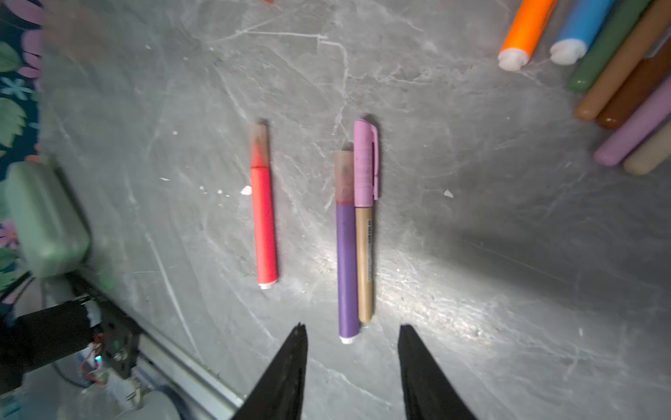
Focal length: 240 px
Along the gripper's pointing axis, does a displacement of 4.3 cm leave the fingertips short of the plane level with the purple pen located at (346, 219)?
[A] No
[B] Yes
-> [B] Yes
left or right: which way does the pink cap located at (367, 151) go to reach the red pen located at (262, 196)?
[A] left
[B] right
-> [A] left
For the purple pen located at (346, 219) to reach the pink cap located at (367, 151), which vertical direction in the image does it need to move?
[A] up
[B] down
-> [A] up
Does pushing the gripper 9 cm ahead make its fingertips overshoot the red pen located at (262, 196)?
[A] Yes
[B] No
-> [B] No
